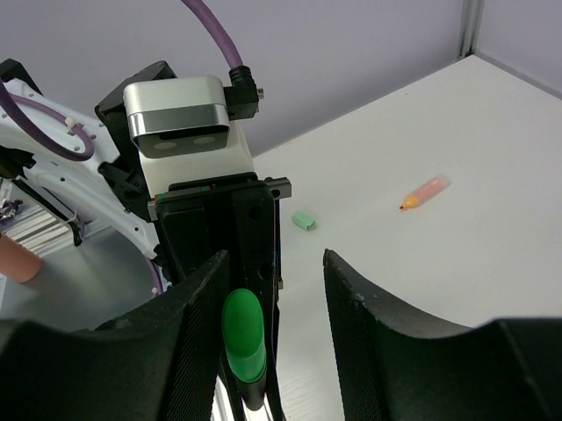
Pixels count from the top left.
Depth check: is the point at (37,127) in front of the white table @ (492,132) from the camera's point of view?
yes

Depth check: is the point at (63,40) in front of the point at (137,113) from the camera's point of view?
no

Depth check: is the point at (43,297) in front of the point at (430,310) from the camera's point of view?
no

Depth check: is the pale pink-orange barrelled pen @ (424,193) in front of the point at (456,45) from the camera's point of view?
yes

I'd like the distance from the camera to the point at (299,195). Use centimetres. Just the number.
67.0

